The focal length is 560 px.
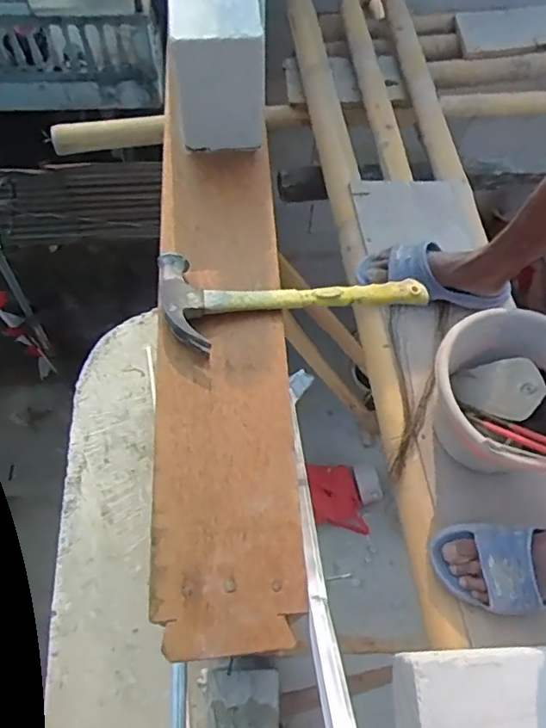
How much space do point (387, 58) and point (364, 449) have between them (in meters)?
1.704

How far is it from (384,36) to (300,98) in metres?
0.379

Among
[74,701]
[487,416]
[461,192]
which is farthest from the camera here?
[74,701]

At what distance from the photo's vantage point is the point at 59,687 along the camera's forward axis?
202.0 centimetres

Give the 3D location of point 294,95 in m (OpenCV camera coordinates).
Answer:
(0.049, -0.628, 1.304)

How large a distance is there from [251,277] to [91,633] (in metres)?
2.012

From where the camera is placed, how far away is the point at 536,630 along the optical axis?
75.3 centimetres

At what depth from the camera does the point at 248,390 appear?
0.550m

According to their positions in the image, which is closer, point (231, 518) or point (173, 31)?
point (231, 518)

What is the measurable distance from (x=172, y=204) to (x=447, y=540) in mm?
583

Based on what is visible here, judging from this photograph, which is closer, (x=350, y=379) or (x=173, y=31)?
(x=173, y=31)

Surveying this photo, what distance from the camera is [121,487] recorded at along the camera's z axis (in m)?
2.424

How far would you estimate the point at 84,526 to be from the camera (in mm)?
2333

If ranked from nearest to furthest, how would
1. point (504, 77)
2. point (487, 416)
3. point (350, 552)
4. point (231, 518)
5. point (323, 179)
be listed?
point (231, 518)
point (487, 416)
point (323, 179)
point (504, 77)
point (350, 552)

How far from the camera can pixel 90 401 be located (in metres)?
2.586

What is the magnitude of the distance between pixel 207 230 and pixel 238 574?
0.379 m

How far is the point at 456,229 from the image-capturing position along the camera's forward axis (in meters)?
1.133

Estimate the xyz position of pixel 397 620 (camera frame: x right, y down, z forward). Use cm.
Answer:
(49.4, 102.0, 221.2)

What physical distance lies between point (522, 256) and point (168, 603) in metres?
0.645

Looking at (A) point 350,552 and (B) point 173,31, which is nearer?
(B) point 173,31

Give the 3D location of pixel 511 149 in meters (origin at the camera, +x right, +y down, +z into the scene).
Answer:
(0.558, -0.504, 1.307)

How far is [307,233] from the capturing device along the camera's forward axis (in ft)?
8.072

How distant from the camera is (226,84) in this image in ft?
2.030
